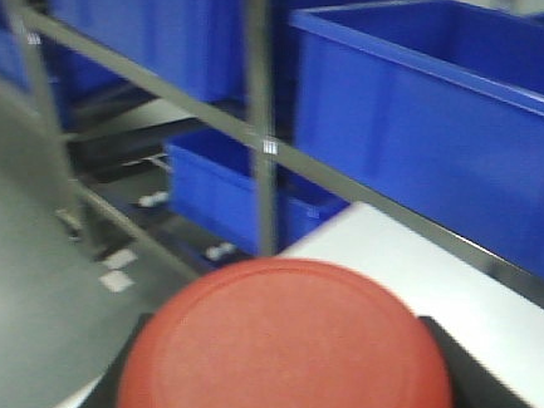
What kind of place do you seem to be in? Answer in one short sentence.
I seem to be in an indoor work or storage area with metal racking.
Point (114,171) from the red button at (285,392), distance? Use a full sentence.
Measured point to point, point (114,171) and the red button at (285,392) are 152.0cm apart.
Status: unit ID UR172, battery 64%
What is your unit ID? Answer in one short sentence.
My unit ID is UR172.
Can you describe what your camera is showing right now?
A rounded red object fills the bottom middle of my view, with dark parts on either side of it. Behind it is a white surface, and beyond that are several blue bins on a metal frame. The background is blurry, with a grey floor on the left.
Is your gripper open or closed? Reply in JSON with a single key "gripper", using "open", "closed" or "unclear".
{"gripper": "unclear"}
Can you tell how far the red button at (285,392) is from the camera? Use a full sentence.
The depth of the red button at (285,392) is 8.1cm.
